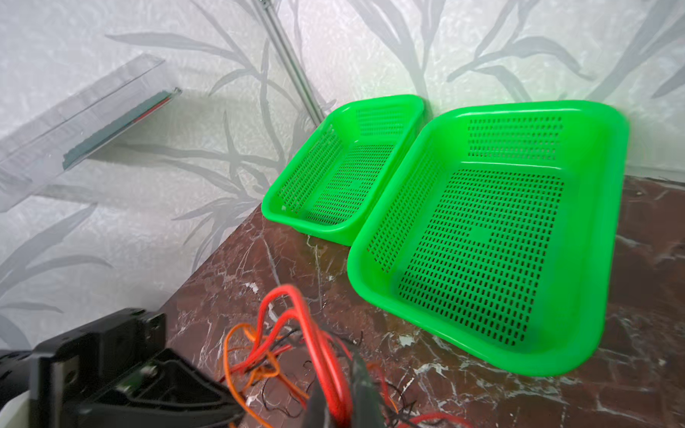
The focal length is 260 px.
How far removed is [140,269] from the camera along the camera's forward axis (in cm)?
64.8

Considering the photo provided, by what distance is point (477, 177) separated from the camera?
483mm

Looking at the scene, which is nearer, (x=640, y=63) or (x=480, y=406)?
(x=480, y=406)

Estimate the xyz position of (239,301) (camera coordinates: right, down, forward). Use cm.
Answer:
(-22.0, 17.5, 54.2)

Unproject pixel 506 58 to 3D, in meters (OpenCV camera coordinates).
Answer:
(0.263, -0.234, 0.422)

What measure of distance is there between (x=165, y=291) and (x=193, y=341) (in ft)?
0.844

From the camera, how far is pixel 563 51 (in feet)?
1.226

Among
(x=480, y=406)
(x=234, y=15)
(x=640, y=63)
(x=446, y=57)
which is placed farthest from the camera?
(x=234, y=15)

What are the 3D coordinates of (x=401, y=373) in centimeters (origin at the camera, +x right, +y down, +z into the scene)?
(7.8, 19.9, 34.0)

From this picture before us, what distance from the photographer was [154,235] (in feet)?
2.138

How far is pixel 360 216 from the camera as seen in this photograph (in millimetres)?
416

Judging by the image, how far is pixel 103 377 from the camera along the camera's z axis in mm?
151

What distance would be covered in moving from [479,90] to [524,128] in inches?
4.33

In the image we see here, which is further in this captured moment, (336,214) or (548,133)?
(336,214)

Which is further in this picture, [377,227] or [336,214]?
[336,214]

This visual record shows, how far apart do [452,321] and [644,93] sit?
0.379 meters

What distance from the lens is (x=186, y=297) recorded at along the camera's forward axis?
62.1cm

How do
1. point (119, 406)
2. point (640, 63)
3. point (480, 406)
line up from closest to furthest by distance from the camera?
1. point (119, 406)
2. point (480, 406)
3. point (640, 63)

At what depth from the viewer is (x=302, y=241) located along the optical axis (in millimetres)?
578

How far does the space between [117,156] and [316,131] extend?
1.479 ft

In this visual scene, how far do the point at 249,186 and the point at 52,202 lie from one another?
0.412 m

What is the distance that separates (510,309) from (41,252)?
2.833 feet

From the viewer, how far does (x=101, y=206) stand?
568 millimetres
